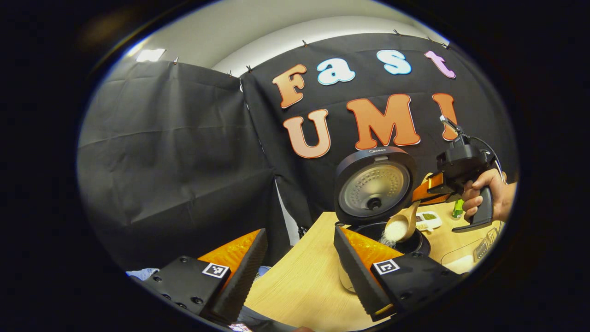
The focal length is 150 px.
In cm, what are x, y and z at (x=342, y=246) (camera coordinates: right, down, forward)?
(4.4, 8.1, 11.0)

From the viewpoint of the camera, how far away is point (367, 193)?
13.88 inches

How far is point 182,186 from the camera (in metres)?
0.49

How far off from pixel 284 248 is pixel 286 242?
0.08 meters

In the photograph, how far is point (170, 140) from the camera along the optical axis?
0.47m

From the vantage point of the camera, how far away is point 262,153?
3.606 ft

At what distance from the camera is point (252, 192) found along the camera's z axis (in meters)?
0.90

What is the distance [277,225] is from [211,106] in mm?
1109

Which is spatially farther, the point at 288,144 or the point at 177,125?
the point at 288,144

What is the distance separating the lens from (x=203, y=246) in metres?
0.51

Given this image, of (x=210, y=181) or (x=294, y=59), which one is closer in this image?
(x=210, y=181)

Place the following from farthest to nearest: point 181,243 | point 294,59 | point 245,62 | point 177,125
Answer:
point 245,62 → point 294,59 → point 177,125 → point 181,243

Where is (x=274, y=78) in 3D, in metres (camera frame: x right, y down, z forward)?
(-0.146, -0.757, 0.901)

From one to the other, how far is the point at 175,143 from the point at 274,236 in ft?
3.38

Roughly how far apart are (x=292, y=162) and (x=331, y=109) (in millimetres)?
520

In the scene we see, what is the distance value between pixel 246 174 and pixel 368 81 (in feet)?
3.12

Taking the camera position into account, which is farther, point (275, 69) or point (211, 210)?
point (275, 69)

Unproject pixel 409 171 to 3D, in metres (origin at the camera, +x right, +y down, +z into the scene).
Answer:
(0.279, 0.010, 0.279)

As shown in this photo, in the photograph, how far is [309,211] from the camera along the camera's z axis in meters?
1.21

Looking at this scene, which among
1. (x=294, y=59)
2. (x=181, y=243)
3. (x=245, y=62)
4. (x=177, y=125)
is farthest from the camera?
(x=245, y=62)

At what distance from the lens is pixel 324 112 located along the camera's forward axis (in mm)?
787

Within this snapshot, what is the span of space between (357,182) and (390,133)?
0.49 m

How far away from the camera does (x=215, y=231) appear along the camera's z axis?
58.5 centimetres
